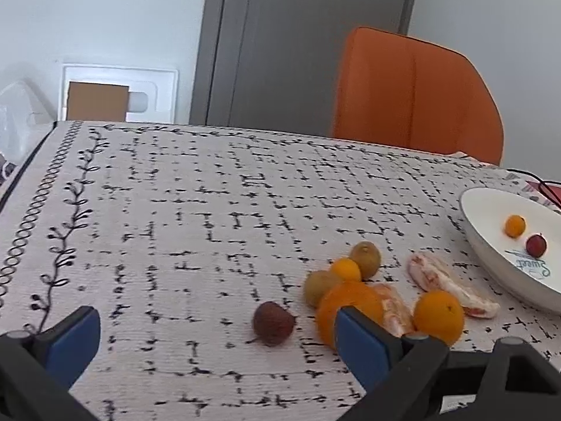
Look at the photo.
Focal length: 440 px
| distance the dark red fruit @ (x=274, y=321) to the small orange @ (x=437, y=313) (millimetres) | 104 |
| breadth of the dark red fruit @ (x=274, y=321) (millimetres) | 25 |
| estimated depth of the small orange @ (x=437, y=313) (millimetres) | 243 |
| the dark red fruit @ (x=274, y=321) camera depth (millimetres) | 241 |
